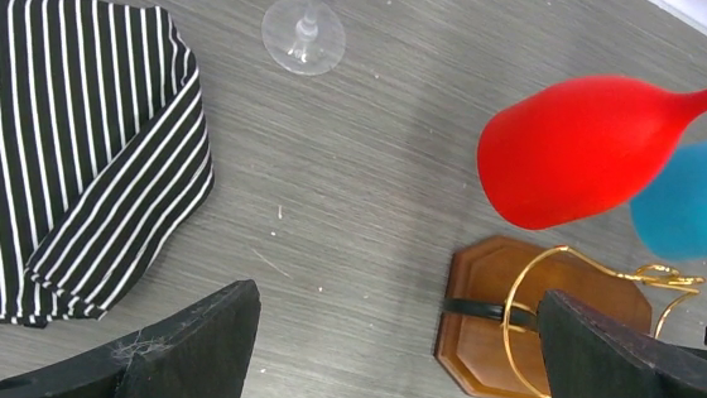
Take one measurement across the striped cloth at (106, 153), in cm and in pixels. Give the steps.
Real size ≈ 20.4 cm
Edge pixels: (106, 4), (106, 310)
Apparent size = 310 − 4 = 306 px
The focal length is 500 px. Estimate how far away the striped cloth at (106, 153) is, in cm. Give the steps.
Depth = focal length × real size ÷ apparent size = 500 × 20.4 ÷ 306 = 33.3 cm
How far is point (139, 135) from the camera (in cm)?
32.2
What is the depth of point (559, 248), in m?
0.441
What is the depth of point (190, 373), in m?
0.101
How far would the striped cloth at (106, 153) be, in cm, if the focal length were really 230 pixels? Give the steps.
Depth = focal length × real size ÷ apparent size = 230 × 20.4 ÷ 306 = 15.3 cm
